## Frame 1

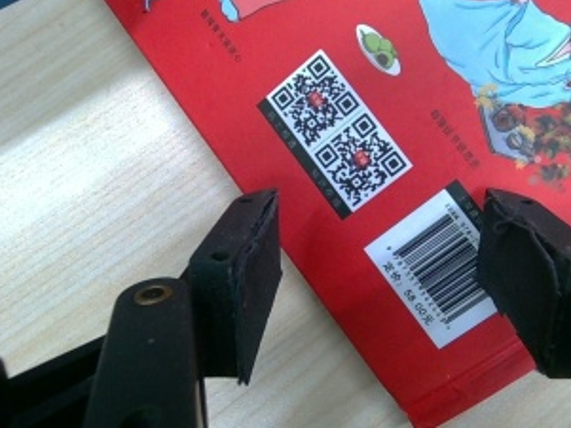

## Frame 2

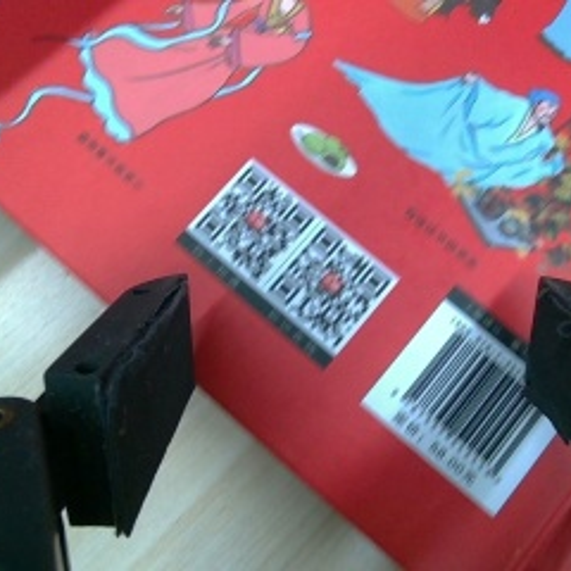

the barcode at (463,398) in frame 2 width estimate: 3 cm
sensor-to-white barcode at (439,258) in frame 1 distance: 10 cm
